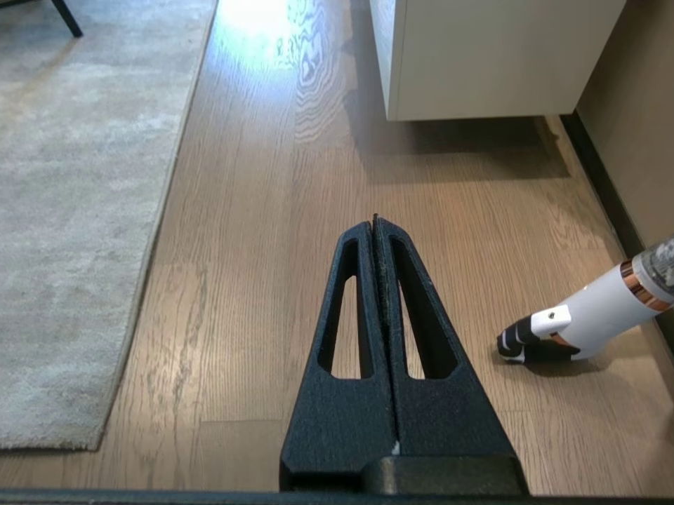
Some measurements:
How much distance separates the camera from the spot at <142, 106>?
113.1cm.
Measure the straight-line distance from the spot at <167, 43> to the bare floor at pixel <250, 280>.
86.5cm.
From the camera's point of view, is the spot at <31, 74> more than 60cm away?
Yes.
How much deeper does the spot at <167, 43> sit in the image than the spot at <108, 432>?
60.5cm.
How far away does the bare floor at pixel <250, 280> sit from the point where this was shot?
83.8cm.
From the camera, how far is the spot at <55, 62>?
124.8cm.
